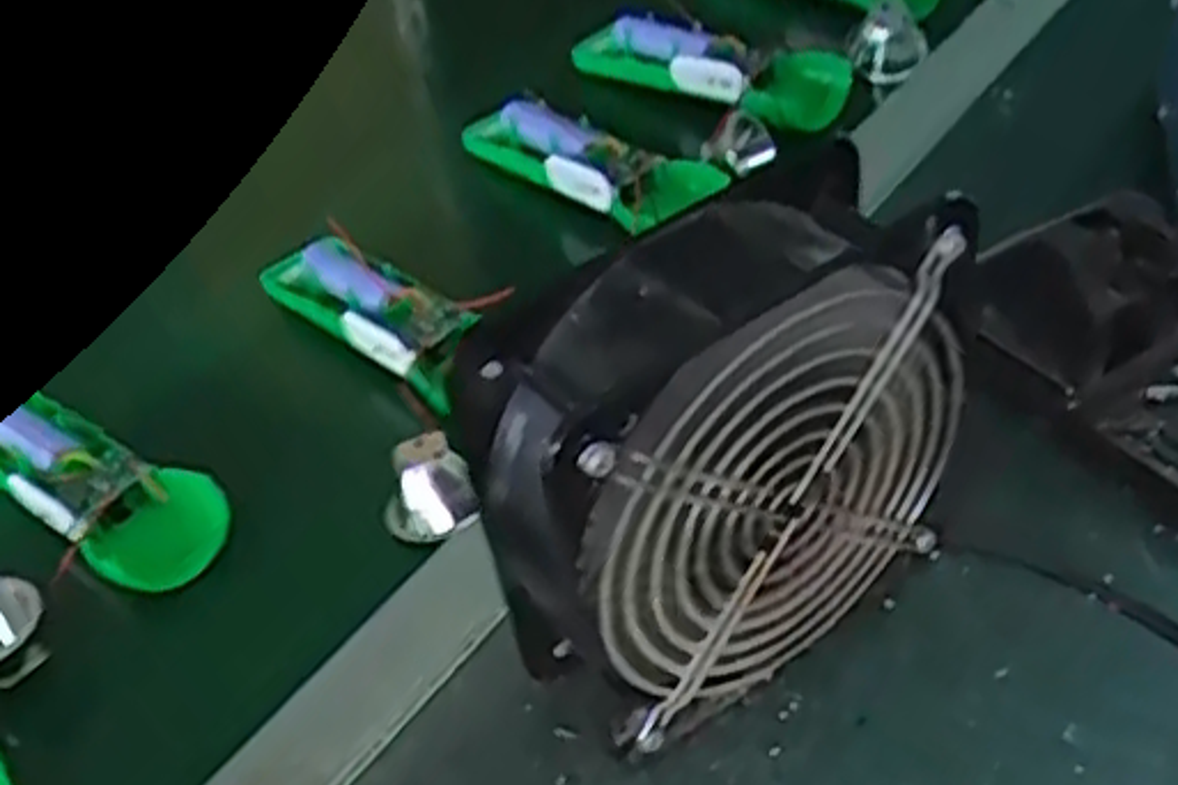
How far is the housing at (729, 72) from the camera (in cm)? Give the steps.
Opposite edges: (576, 44), (848, 97)
Physical size: about 12.7 cm
Size in the image = sqrt((848 - 576)^2 + (97 - 44)^2) = 277 px
Focal length: about 1280 px
Distance from the camera = focal length * physical size / size in the image = 1280 * 12.7 / 277 = 58.7 cm
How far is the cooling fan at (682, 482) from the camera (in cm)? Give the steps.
Opposite edges: (480, 521), (977, 230)
Physical size: about 16.6 cm
Size in the image = sqrt((977 - 480)^2 + (521 - 230)^2) = 576 px
Distance from the camera = focal length * physical size / size in the image = 1280 * 16.6 / 576 = 36.9 cm
